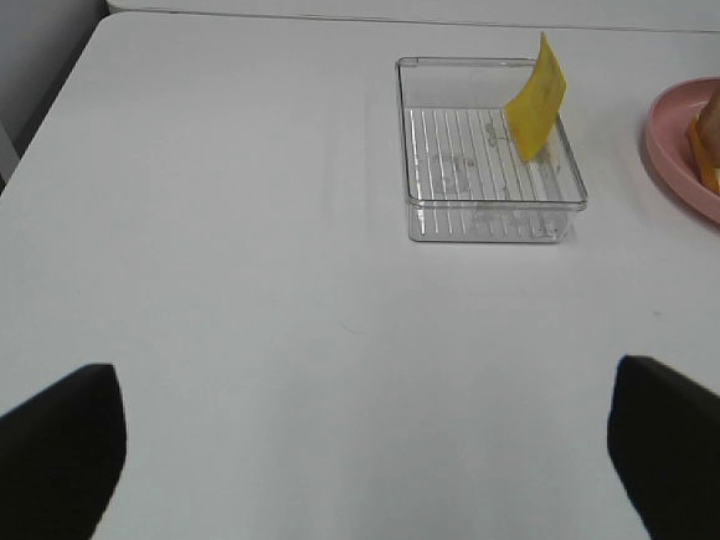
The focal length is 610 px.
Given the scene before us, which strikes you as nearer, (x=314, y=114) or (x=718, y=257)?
(x=718, y=257)

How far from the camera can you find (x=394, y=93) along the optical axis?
0.599m

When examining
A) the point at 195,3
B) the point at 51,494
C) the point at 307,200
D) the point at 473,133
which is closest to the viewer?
the point at 51,494

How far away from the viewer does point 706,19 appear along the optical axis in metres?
0.706

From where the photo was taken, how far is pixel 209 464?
0.363 metres

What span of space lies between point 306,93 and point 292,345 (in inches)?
11.29

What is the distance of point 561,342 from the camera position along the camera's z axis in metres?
0.424

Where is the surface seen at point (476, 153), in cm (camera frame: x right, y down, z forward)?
(10.4, -10.5, 54.6)

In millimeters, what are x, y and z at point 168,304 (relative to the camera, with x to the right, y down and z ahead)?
(-134, 24, 432)

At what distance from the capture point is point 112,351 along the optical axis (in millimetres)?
408

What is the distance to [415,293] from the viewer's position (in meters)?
0.446

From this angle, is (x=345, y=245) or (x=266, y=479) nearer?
(x=266, y=479)

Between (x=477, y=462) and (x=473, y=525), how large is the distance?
36 mm

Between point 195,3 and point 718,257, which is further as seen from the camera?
point 195,3

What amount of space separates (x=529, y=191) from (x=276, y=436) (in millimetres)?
292

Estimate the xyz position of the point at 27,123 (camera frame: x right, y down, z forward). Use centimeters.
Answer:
(-32.2, -14.3, 59.8)

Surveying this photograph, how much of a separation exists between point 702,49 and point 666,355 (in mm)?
422

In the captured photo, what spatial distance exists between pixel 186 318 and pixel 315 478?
14.4 cm

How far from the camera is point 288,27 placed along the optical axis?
66.9 centimetres

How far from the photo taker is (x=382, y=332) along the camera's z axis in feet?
1.392

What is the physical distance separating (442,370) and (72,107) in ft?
1.372

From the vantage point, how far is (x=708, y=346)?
0.425m

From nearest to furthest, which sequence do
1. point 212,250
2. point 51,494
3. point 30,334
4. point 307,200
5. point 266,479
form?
point 51,494 → point 266,479 → point 30,334 → point 212,250 → point 307,200
